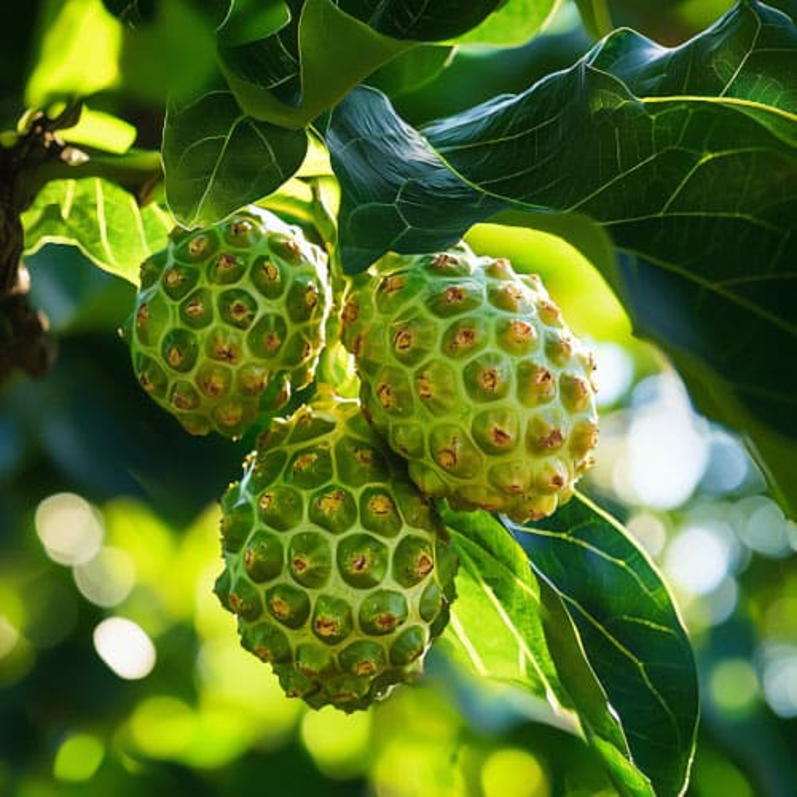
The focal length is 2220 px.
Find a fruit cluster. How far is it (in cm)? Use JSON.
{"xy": [367, 451], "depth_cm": 51.5}
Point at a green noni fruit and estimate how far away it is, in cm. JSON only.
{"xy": [333, 558], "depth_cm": 50.5}
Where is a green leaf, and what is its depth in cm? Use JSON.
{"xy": [498, 608], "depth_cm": 57.3}
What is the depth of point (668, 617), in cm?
55.2
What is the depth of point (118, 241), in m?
0.592
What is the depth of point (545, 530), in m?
0.559
